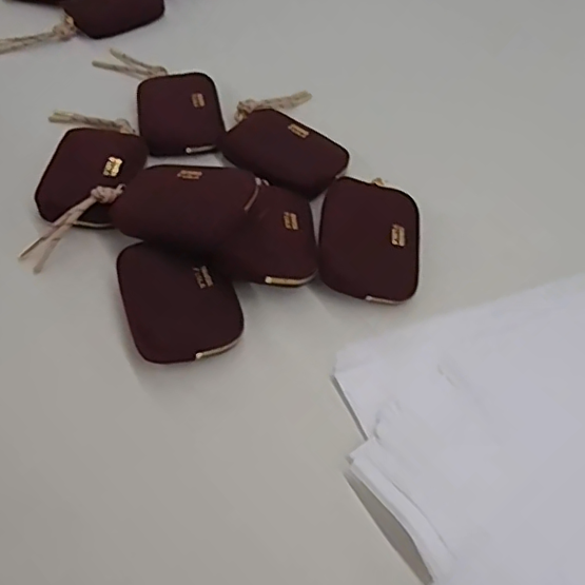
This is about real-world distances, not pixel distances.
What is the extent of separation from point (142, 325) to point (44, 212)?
0.151 meters

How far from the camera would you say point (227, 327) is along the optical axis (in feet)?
1.436

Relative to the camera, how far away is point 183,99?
0.583 m

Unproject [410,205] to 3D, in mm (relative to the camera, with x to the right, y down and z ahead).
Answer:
(101, -77, 527)

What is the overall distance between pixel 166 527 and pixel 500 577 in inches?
8.11

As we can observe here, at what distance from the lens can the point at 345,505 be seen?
383 millimetres

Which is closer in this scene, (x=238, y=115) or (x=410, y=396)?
(x=410, y=396)

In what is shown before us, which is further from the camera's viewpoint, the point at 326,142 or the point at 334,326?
the point at 326,142

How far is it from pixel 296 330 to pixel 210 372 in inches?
2.86

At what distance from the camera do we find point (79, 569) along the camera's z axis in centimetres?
37.4

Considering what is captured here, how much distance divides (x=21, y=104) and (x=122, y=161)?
16.8cm

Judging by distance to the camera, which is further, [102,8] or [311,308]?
[102,8]

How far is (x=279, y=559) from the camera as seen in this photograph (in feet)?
1.229

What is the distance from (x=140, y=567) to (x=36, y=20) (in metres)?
0.610

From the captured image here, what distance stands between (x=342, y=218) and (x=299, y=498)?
8.80 inches

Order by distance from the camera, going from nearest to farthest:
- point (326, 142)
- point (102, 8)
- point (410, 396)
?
point (410, 396) → point (326, 142) → point (102, 8)

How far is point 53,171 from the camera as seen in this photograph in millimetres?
509

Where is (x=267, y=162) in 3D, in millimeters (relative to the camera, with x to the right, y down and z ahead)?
(-26, -125, 566)

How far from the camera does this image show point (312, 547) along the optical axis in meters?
0.375

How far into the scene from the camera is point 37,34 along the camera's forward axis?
2.150ft

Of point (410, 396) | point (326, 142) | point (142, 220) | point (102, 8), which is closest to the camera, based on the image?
point (410, 396)

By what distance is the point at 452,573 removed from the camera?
0.355 m

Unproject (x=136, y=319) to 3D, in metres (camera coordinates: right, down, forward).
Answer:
(-0.118, 0.020, 0.436)
